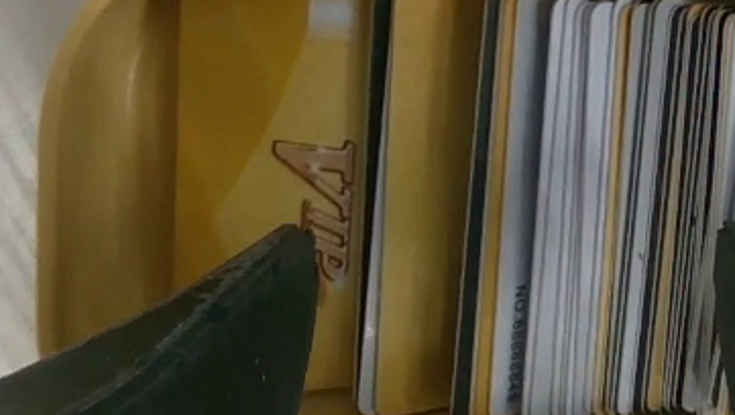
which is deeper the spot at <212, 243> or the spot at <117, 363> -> the spot at <212, 243>
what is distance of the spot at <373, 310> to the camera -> 17.4 centimeters
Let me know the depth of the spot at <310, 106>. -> 16.8 centimeters
